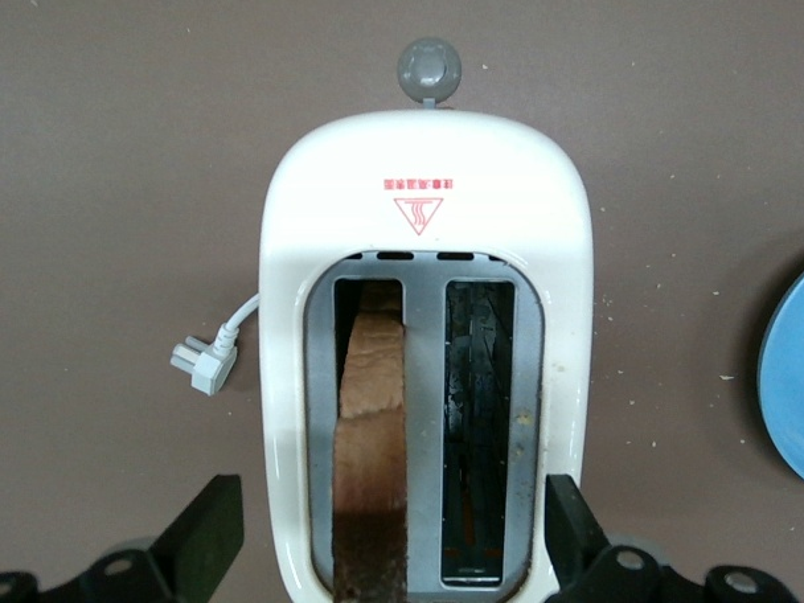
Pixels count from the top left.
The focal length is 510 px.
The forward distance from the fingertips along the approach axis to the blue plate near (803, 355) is 17.9 cm.
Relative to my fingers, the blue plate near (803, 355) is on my right.
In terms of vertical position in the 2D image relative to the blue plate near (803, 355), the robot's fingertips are further down.
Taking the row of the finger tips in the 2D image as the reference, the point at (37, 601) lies below it.
